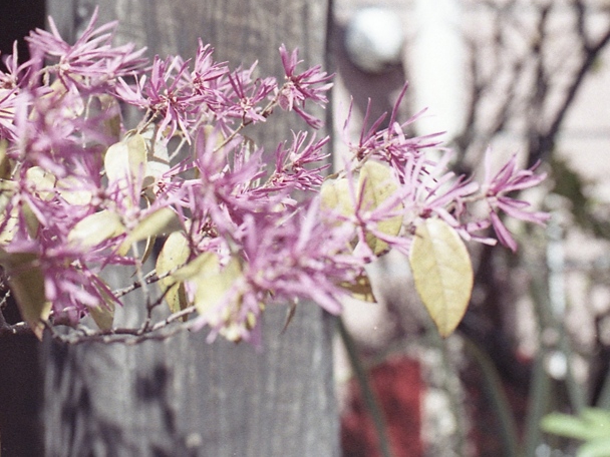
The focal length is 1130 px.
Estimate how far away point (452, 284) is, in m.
0.382
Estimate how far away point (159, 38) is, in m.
0.664
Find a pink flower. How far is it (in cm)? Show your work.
Pixel: (302, 86)
Endpoints: (283, 45), (318, 127)
Apparent size = sqrt((318 - 283)^2 + (127 - 45)^2) = 89 px
Physical size ≈ 3.7 cm
Distance = focal length * physical size / apparent size = 1130 * 3.7 / 89 = 47.0 cm
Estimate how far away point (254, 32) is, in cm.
67.9
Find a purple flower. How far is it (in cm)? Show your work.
Pixel: (506, 198)
Endpoints: (509, 158), (514, 250)
Apparent size = sqrt((514 - 509)^2 + (250 - 158)^2) = 92 px
Physical size ≈ 3.2 cm
Distance = focal length * physical size / apparent size = 1130 * 3.2 / 92 = 39.3 cm
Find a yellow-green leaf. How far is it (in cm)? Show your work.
Pixel: (440, 274)
Endpoints: (431, 217), (450, 334)
Apparent size = sqrt((450 - 431)^2 + (334 - 217)^2) = 119 px
Physical size ≈ 4.0 cm
Distance = focal length * physical size / apparent size = 1130 * 4.0 / 119 = 38.0 cm
